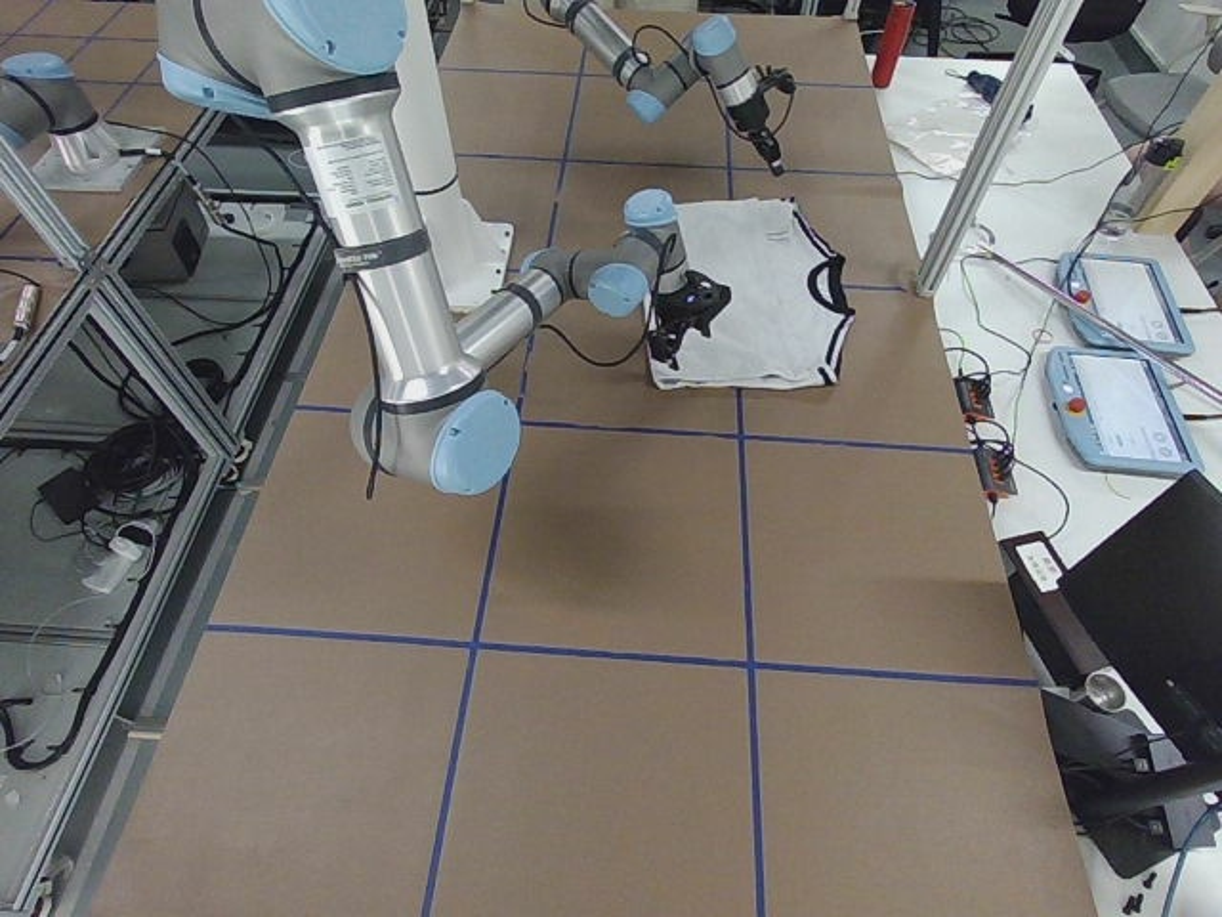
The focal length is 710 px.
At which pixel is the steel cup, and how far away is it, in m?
(1106, 688), 1.054 m
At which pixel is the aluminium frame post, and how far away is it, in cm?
(1049, 31), 101.4 cm
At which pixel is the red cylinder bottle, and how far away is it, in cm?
(898, 27), 197.8 cm
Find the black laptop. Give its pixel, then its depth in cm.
(1150, 597), 86.7 cm
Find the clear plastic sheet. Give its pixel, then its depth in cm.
(944, 128), 197.0 cm
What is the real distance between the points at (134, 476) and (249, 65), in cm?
174.2
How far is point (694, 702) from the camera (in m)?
0.976
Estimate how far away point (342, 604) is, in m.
1.058
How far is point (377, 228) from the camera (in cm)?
65.4
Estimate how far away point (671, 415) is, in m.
1.263
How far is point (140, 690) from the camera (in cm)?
179.8
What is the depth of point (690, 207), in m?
1.582
